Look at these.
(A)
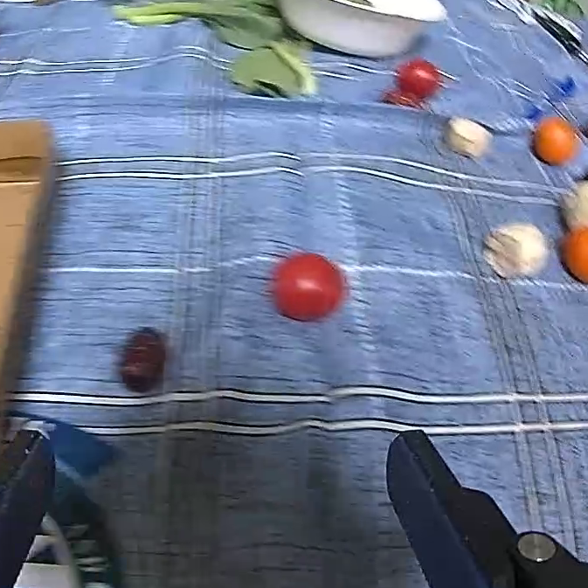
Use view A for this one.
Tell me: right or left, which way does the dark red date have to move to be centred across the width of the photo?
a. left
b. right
b.

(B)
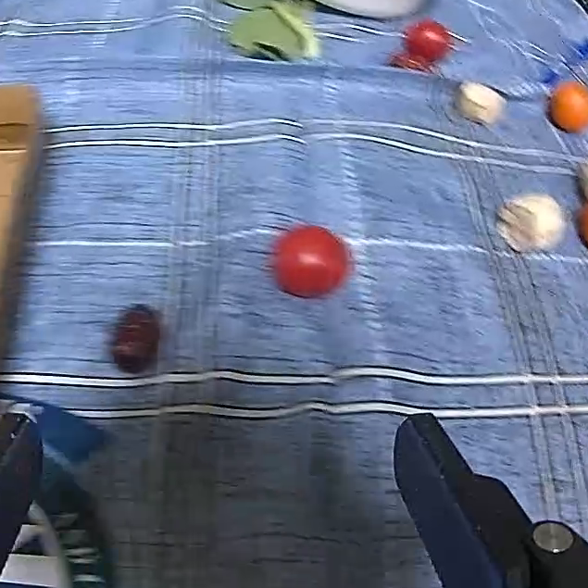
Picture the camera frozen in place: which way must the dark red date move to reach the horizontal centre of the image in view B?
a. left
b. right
b.

